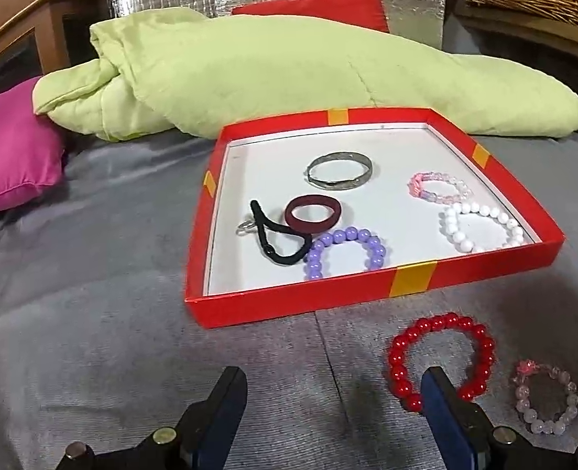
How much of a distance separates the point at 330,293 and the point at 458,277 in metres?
0.085

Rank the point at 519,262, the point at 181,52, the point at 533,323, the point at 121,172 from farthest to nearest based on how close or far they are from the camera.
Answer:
the point at 121,172 > the point at 181,52 > the point at 519,262 > the point at 533,323

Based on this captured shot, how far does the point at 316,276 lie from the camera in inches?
8.01

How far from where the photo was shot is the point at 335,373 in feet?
0.515

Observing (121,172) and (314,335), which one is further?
(121,172)

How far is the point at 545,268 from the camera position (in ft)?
0.617

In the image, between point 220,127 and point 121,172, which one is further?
point 121,172

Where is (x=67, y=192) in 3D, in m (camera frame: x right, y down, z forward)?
(-0.348, -0.082, 0.417)

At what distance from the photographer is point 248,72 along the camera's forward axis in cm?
34.3

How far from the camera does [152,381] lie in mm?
166

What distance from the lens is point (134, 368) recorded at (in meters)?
0.174

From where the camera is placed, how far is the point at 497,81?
35.9cm

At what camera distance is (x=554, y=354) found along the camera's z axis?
0.135 m

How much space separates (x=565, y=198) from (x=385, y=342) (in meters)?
0.296

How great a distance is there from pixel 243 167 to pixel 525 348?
306 mm

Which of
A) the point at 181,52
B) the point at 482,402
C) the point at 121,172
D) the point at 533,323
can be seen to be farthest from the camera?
the point at 121,172

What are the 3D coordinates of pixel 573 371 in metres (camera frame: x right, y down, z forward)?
(0.170, 0.075, 0.124)

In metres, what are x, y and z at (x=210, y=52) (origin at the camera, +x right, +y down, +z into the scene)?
(-0.098, -0.220, 0.334)

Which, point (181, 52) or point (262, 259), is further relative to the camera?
point (181, 52)

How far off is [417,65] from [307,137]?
0.576 feet

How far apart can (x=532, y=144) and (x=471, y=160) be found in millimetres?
204

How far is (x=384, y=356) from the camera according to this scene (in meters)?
0.159

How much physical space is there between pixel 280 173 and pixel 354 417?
241 mm
